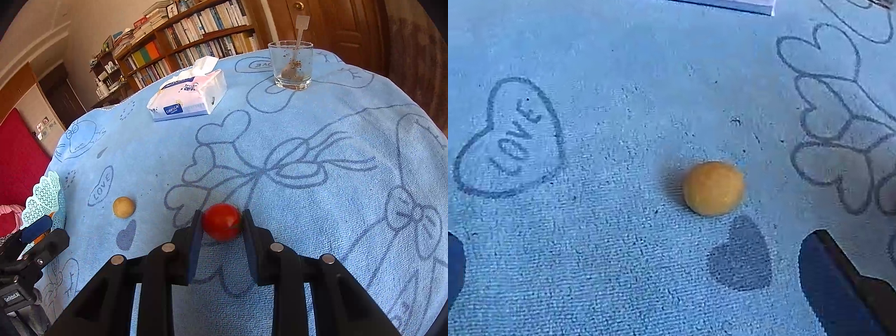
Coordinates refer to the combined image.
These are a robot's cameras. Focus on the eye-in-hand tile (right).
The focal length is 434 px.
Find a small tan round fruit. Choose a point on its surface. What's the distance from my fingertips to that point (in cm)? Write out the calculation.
Where the fingertips would meet: at (627, 229), depth ≈ 13.1 cm
Small tan round fruit: at (712, 189), depth ≈ 18.7 cm
Ahead = object depth − fingertip depth = 18.7 − 13.1 = 5.6 cm
Right of the fingertips ≈ 3.7 cm
Down from the fingertips ≈ -0.3 cm
Straight-line distance = √(ahead² + right² + down²) = √(5.6² + 3.7² + (-0.3)²) = 6.7 cm
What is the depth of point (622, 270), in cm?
17.5
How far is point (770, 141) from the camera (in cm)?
23.1
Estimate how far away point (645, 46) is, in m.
0.28
